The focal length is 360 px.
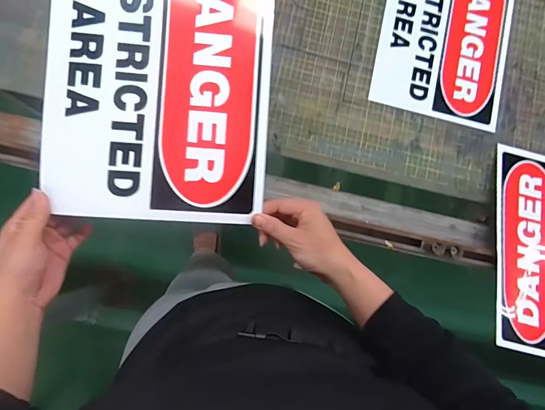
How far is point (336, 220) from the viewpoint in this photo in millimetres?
623

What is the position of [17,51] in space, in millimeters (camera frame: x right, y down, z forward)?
(-416, -252, 599)

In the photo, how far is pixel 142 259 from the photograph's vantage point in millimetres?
1324

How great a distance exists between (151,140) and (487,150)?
59.3 centimetres

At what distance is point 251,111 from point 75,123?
0.654 feet

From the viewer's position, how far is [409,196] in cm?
223.6

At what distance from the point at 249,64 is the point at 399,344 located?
35.8 centimetres

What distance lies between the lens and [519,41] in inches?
27.16

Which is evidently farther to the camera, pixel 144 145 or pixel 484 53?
pixel 484 53

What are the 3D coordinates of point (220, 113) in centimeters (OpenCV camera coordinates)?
(-6.1, -10.8, 42.5)

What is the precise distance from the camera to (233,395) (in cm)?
27.9

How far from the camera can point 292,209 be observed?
0.432 meters

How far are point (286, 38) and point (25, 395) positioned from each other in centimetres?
62.0

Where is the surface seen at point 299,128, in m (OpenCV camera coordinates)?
(0.048, -0.136, 0.630)

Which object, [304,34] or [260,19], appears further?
[304,34]

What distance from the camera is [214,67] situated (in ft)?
1.395

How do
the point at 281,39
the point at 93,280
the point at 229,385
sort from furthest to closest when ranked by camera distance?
the point at 93,280 > the point at 281,39 > the point at 229,385

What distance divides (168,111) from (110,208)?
0.418 feet

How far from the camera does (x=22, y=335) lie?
39.1 cm

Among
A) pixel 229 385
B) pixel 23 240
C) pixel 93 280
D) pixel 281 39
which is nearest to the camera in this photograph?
pixel 229 385

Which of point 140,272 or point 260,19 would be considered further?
point 140,272

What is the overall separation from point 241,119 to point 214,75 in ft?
0.197

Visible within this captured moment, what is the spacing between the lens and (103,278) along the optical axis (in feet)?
4.198
